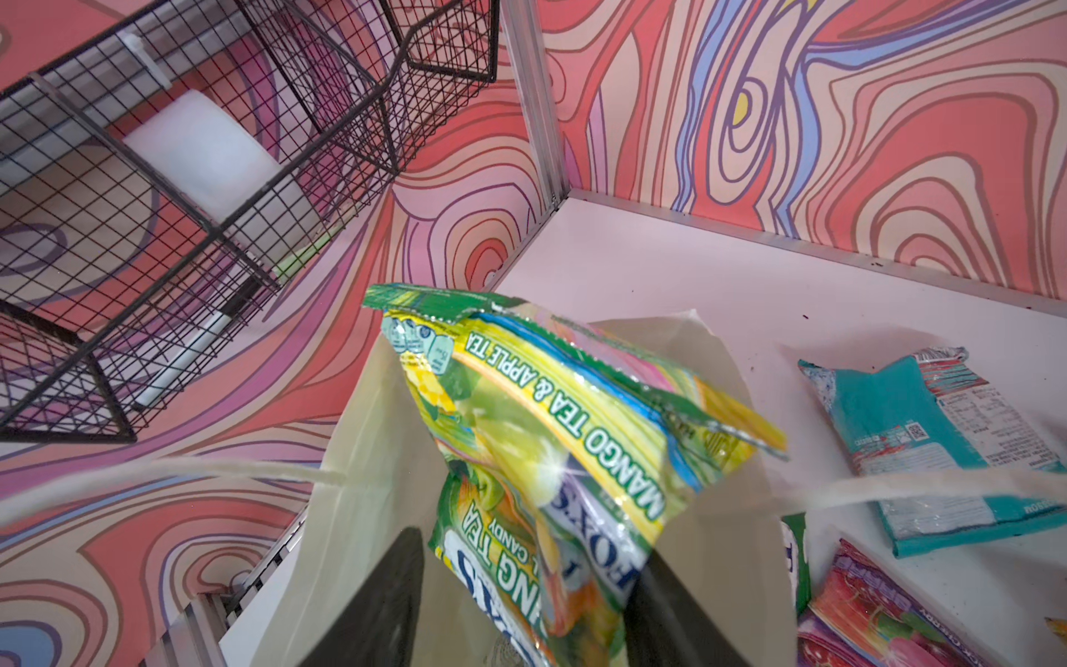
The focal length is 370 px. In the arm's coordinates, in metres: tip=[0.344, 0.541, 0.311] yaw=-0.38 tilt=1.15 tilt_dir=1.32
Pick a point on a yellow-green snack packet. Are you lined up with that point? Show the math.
Yellow-green snack packet: pixel (583, 436)
Spot straight below the gripper: (609, 618)
Offset right in the image: about 0.022 m, after correcting for the viewing angle (in raw pixels, the point is left of the landing spot)
Offset up in the image: about 0.011 m
Image right, in the arm's axes = (cos(yaw), sin(yaw)) = (cos(-0.38), sin(-0.38)) = (0.929, -0.371)
Image up, in the arm's axes = (-sin(yaw), cos(yaw)) = (0.371, 0.929)
Move = offset right * image right + offset up * image up = 0.022 * (0.929, -0.371) + 0.011 * (0.371, 0.929) = (0.025, 0.002) m
Target = tip + move = (0.344, 0.541) + (0.025, 0.002) = (0.369, 0.543) m
Distance to move = sqrt(0.025^2 + 0.002^2) = 0.025 m
Lined up (within 0.02 m)? 0.025 >= 0.02, so no
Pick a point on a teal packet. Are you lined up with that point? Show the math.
Teal packet: pixel (920, 415)
Spot straight below the gripper: (609, 618)
Offset right in the image: about 0.263 m
Offset up in the image: about 0.118 m
Image right, in the arm's axes = (cos(yaw), sin(yaw)) = (cos(-0.38), sin(-0.38)) = (0.929, -0.371)
Image up, in the arm's axes = (-sin(yaw), cos(yaw)) = (0.371, 0.929)
Move = offset right * image right + offset up * image up = 0.263 * (0.929, -0.371) + 0.118 * (0.371, 0.929) = (0.288, 0.012) m
Target = tip + move = (0.344, 0.541) + (0.288, 0.012) = (0.632, 0.553) m
Distance to move = sqrt(0.288^2 + 0.012^2) = 0.288 m
Lined up (within 0.02 m)? 0.288 >= 0.02, so no
